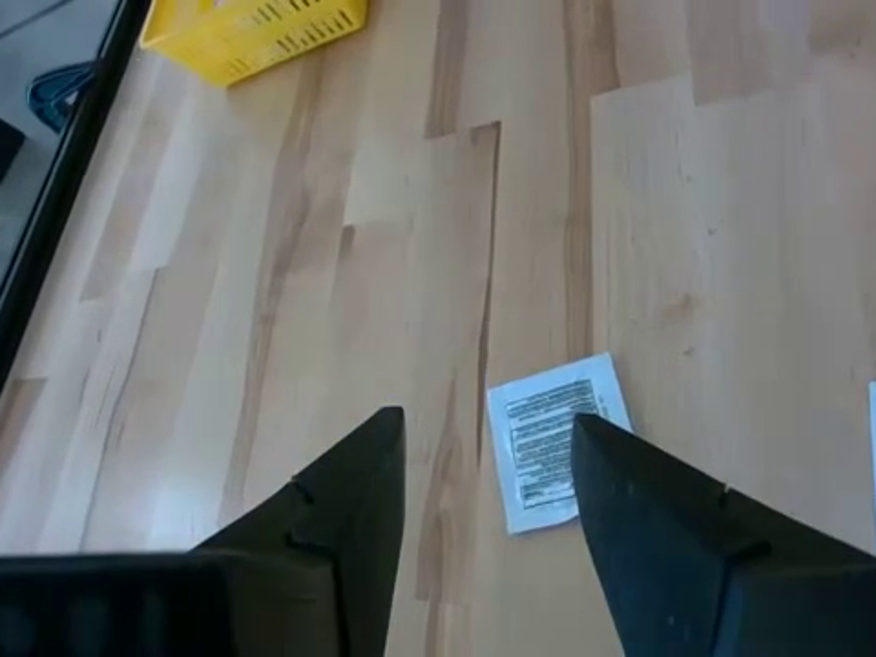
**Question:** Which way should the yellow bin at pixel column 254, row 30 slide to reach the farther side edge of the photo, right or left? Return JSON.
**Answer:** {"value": "right"}

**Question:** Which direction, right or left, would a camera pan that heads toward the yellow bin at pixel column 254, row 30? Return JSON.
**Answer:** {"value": "left"}

